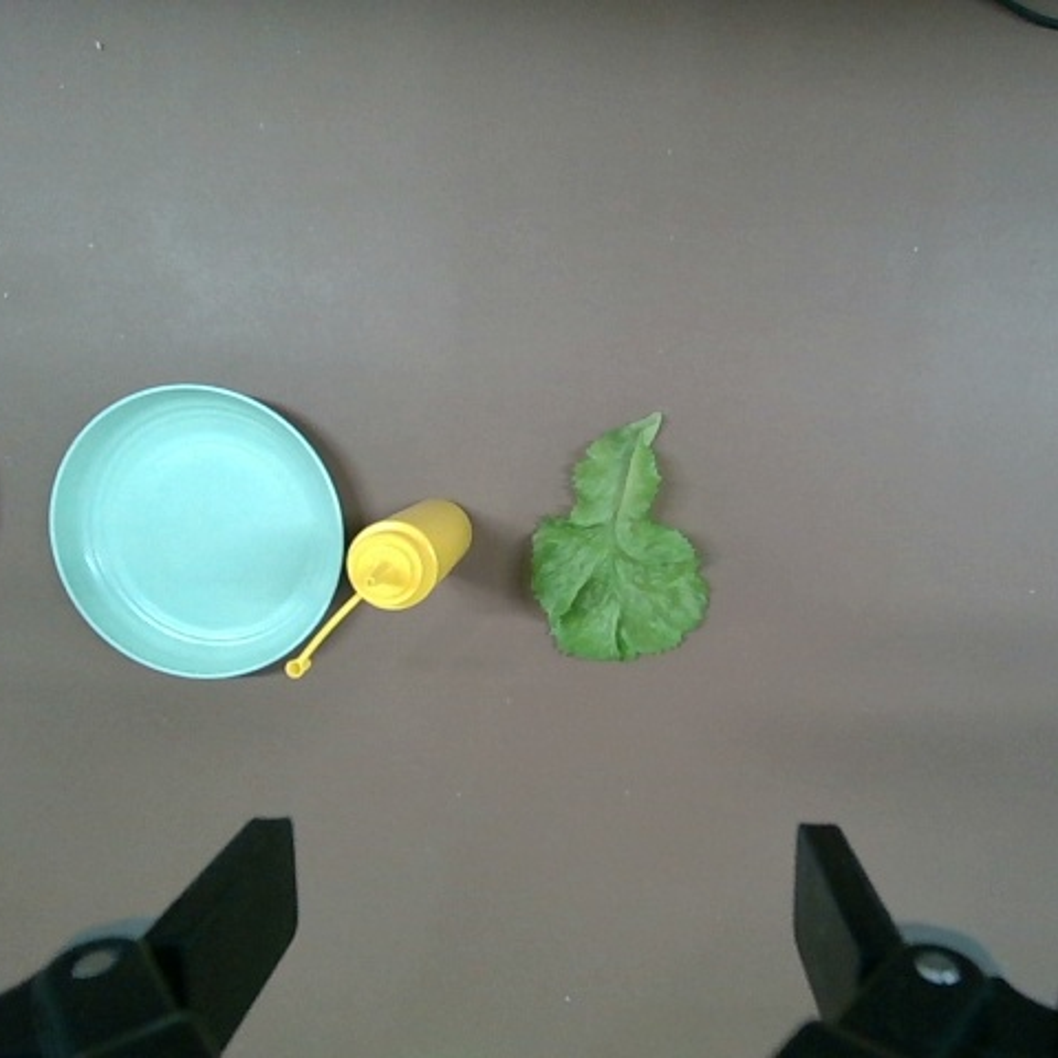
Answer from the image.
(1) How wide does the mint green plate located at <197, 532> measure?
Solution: Around 201 mm.
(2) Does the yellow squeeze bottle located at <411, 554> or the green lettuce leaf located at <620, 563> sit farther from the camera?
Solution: The green lettuce leaf.
